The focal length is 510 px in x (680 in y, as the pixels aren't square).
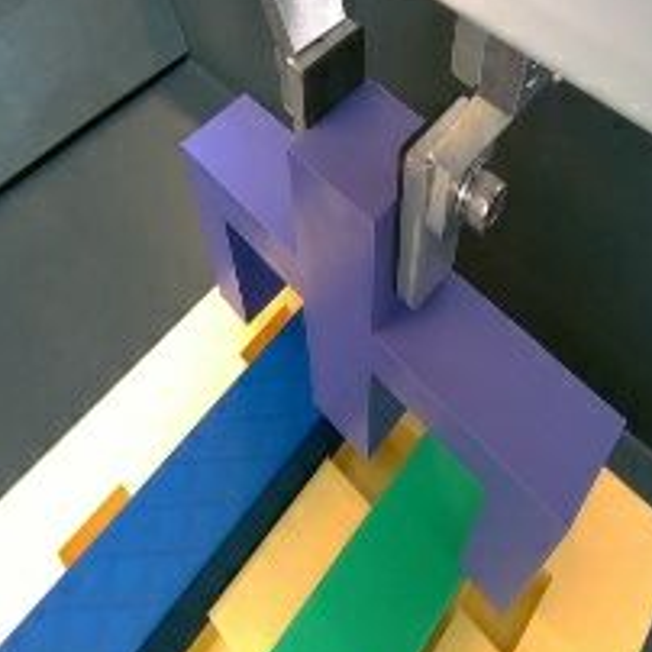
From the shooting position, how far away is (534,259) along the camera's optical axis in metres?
0.284

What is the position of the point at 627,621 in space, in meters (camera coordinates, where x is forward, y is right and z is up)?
(0.189, 0.118, -0.086)

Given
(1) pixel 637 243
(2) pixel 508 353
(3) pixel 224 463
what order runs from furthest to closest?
(1) pixel 637 243
(3) pixel 224 463
(2) pixel 508 353

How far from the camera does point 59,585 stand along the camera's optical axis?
183 mm

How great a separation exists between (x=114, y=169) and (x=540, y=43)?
399mm

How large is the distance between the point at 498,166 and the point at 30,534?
0.875ft

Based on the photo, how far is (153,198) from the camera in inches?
15.38

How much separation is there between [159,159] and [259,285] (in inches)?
8.63

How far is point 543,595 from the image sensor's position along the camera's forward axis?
7.74 inches

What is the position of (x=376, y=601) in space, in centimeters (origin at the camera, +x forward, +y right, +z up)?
(17.4, 1.8, -7.3)

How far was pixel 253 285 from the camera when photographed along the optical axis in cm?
23.5

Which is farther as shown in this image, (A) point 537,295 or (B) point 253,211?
(A) point 537,295

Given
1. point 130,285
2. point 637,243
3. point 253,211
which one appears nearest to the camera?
point 253,211

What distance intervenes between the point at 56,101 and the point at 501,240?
1.185 feet

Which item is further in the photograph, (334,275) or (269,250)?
(269,250)

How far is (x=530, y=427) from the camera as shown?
135mm

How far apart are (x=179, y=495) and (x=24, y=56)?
0.353 metres

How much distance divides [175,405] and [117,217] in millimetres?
185

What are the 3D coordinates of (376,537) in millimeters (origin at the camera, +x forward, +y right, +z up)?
(184, 19, -59)

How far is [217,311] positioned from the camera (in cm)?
26.9

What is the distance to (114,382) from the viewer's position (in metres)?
0.319

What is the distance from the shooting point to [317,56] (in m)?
0.135

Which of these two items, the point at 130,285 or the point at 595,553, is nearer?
the point at 595,553
